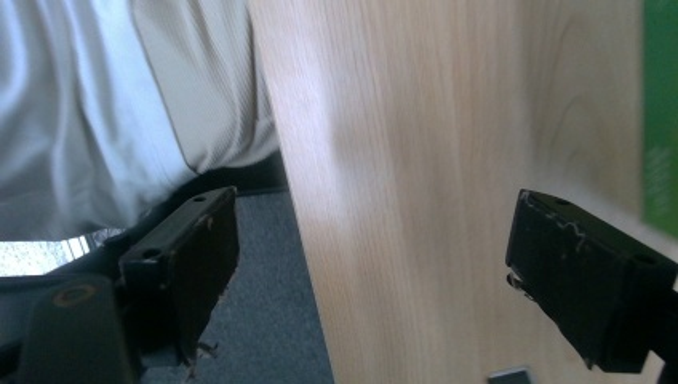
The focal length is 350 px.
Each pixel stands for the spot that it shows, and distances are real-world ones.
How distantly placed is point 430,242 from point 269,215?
0.713m

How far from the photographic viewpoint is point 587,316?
2.81 inches

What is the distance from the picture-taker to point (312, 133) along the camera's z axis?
6.32 inches

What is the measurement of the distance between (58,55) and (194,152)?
84mm

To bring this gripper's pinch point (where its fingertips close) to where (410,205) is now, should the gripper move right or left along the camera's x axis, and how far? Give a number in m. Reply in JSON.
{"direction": "right", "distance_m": 0.025}

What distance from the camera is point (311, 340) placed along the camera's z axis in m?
0.950

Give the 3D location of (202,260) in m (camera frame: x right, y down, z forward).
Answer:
(-0.030, 0.015, 0.077)

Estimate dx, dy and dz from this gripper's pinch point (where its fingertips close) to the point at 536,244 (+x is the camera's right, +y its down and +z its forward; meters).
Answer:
(0.041, 0.005, -0.025)

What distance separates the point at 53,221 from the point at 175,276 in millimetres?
269

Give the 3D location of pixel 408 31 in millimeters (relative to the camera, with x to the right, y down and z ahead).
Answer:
(29, -66, 141)

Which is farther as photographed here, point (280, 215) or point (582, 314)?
point (280, 215)

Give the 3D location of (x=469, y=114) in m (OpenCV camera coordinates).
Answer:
(0.056, -0.033, 0.147)

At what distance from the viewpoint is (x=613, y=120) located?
138 millimetres

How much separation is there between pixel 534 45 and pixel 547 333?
13.5cm

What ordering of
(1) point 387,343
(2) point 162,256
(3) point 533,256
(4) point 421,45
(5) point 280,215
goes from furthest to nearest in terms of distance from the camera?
(5) point 280,215 > (1) point 387,343 > (4) point 421,45 > (3) point 533,256 > (2) point 162,256

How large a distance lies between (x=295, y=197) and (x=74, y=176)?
0.167 m

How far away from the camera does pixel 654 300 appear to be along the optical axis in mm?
62

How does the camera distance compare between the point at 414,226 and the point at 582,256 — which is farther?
the point at 414,226

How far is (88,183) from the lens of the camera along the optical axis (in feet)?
0.783

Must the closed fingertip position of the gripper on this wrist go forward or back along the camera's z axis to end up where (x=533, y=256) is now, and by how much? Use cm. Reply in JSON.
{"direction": "back", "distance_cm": 2.4}

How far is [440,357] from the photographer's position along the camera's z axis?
0.184 meters

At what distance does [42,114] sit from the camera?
7.49 inches

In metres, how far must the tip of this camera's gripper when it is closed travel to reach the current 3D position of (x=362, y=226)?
0.058

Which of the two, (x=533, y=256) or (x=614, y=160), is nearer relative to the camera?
(x=533, y=256)

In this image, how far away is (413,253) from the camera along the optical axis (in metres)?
0.169

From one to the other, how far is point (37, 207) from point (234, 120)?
16.6cm

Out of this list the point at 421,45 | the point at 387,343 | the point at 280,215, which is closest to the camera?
the point at 421,45
